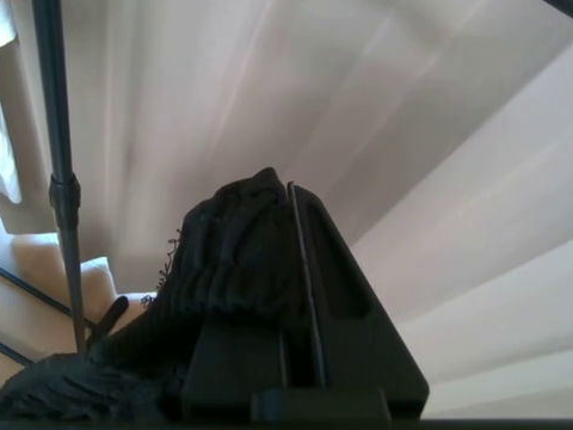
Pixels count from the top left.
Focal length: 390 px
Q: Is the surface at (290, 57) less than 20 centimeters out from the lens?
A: No
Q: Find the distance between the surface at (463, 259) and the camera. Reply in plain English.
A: 58.7 centimeters from the camera.
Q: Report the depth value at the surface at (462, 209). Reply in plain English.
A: It's roughly 52.0 centimeters from the lens.
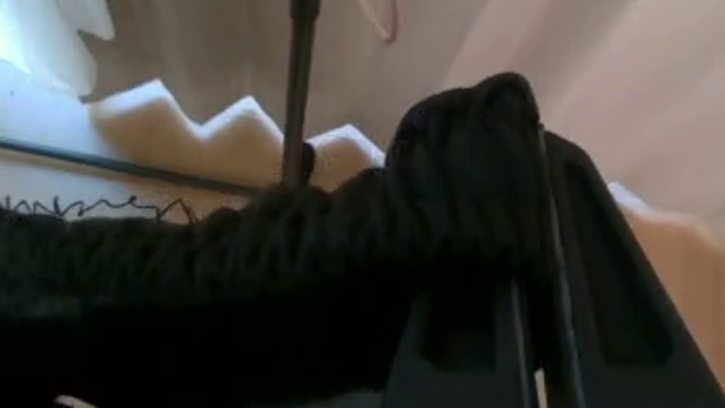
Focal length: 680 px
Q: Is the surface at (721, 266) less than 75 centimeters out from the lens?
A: No
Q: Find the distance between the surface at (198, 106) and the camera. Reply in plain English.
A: 129.2 centimeters from the camera.
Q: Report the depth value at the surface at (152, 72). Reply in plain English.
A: It's roughly 123.8 centimeters from the lens.
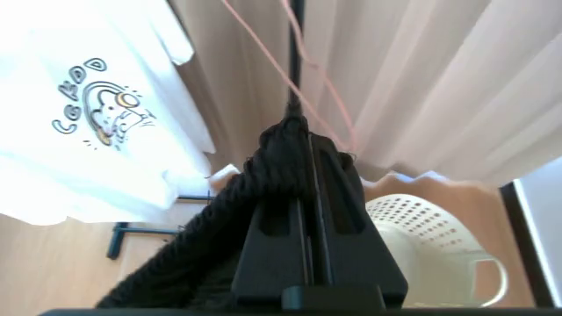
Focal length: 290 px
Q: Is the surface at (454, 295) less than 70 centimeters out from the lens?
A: No
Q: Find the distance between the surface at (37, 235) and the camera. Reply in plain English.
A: 129.3 centimeters from the camera.
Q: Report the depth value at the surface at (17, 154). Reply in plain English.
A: It's roughly 47.6 centimeters from the lens.
